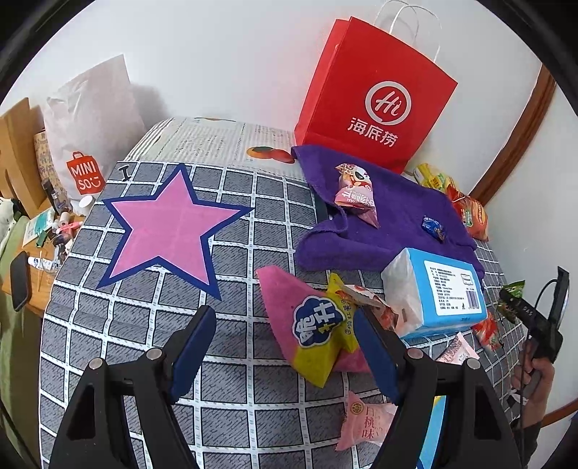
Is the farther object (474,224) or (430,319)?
(474,224)

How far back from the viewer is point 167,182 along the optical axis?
0.811 feet

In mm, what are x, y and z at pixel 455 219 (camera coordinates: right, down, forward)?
(358, -65, 363)

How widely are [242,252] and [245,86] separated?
349mm

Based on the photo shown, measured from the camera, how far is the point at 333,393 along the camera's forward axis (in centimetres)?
16.3

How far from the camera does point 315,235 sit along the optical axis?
0.728 ft

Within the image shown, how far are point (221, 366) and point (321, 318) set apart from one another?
0.295 ft

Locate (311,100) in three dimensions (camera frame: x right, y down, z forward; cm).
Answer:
(4.7, -26.6, 32.5)

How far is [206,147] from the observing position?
0.320m

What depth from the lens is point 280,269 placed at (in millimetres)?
171

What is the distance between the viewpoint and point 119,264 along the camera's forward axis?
0.174 m

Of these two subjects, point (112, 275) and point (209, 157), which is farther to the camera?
point (209, 157)

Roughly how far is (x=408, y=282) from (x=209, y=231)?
8.53 inches

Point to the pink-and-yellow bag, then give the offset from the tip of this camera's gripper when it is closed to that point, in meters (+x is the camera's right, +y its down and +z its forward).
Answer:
(311,328), offset (0.018, 0.019, 0.015)

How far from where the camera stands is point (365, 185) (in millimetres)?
273

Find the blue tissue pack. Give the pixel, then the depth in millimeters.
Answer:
(439, 292), 190 millimeters

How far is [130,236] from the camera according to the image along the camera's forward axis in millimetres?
195

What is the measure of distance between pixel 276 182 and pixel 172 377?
27.7 centimetres

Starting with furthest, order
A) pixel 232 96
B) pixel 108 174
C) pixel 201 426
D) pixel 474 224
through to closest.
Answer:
1. pixel 474 224
2. pixel 232 96
3. pixel 108 174
4. pixel 201 426
